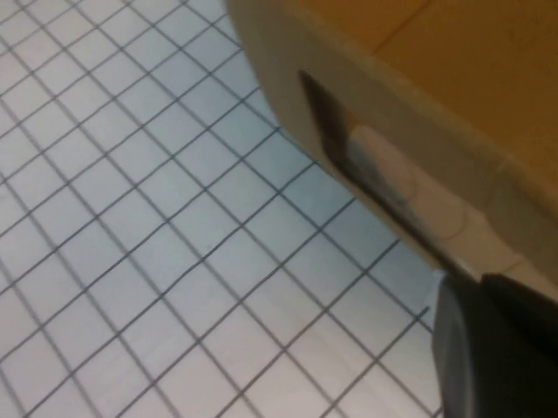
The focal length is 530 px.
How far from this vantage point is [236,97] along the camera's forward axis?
0.487m

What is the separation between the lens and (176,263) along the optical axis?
0.413m

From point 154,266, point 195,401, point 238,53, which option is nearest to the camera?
point 195,401

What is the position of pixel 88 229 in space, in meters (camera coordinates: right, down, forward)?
(-0.152, 0.012, 0.439)

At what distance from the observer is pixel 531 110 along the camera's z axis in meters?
0.356

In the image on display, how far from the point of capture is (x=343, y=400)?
34.9cm

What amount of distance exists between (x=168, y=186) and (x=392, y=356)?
227mm

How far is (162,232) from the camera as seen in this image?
0.428 m

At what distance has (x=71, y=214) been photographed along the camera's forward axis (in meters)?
0.448

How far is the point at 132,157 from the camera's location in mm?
469

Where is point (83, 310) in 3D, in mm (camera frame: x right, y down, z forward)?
(-144, 73, 404)

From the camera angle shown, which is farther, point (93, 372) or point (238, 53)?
point (238, 53)

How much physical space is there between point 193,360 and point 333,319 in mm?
103

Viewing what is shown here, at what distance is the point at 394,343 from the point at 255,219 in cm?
14.2

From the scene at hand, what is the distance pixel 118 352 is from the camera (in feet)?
1.263

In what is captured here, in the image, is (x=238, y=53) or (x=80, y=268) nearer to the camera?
(x=80, y=268)

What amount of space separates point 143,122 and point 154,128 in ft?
0.046

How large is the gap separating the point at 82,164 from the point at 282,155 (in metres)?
0.180

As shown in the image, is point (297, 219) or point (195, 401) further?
point (297, 219)

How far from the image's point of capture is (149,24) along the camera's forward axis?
1.800ft

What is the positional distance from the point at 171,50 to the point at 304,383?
1.144 ft

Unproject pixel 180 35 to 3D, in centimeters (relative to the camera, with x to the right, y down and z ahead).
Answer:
(-9.3, -18.2, 53.6)

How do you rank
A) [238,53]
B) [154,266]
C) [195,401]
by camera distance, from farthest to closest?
[238,53]
[154,266]
[195,401]
